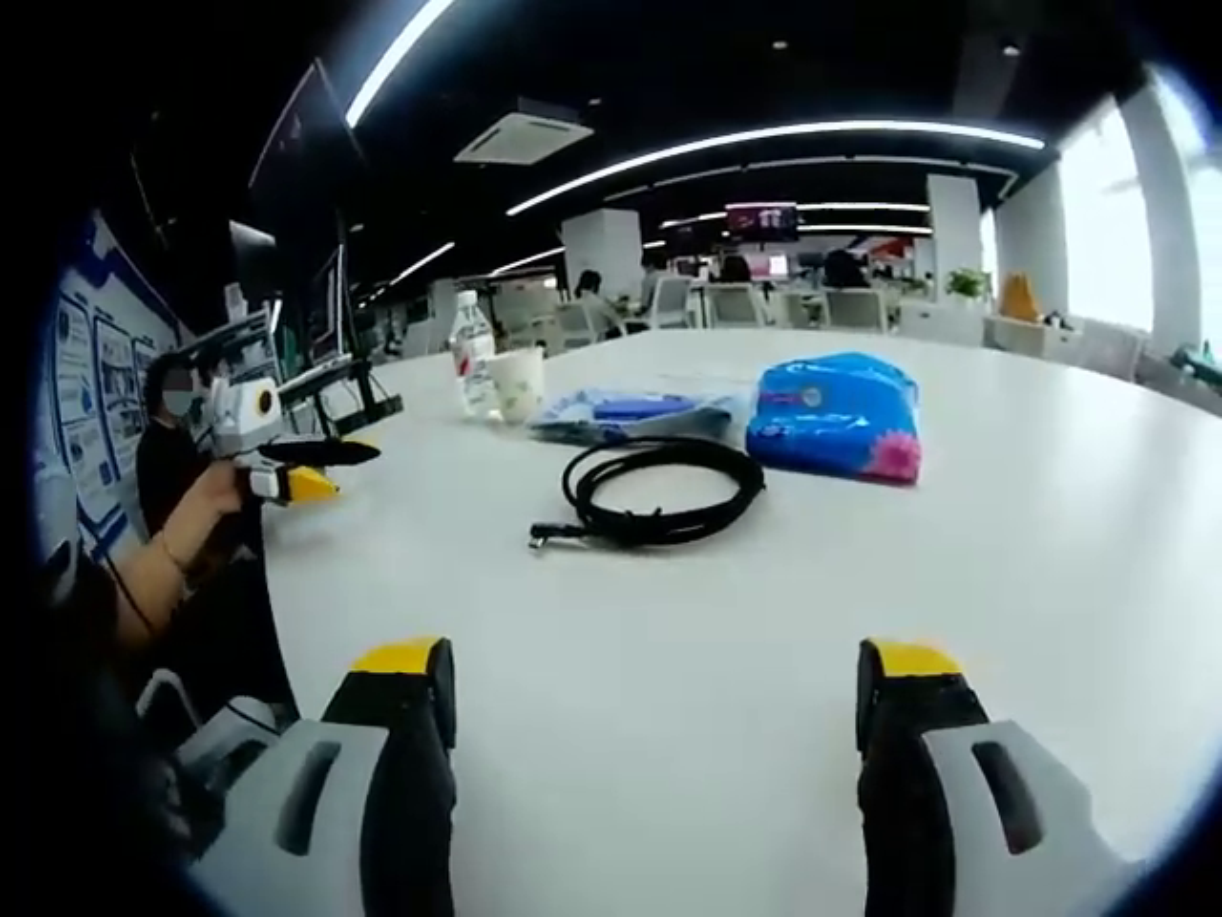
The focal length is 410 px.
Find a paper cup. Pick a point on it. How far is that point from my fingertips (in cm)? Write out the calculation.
Where the fingertips would meet: pixel (680, 630), depth ~ 12.8 cm
Paper cup: pixel (516, 371), depth ~ 45.5 cm
Forward = object depth - fingertip depth = 45.5 - 12.8 = 32.7 cm
Right of the fingertips ~ -16.6 cm
Down from the fingertips ~ -16.7 cm
Distance = sqrt(forward**2 + right**2 + down**2) = sqrt(32.7**2 + (-16.6)**2 + (-16.7)**2) = 40.3 cm
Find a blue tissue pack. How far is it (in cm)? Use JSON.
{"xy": [833, 415], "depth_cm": 27.1}
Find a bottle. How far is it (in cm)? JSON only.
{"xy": [472, 344], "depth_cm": 48.3}
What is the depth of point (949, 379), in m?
0.482
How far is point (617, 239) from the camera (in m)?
4.754
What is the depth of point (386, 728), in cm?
5.8
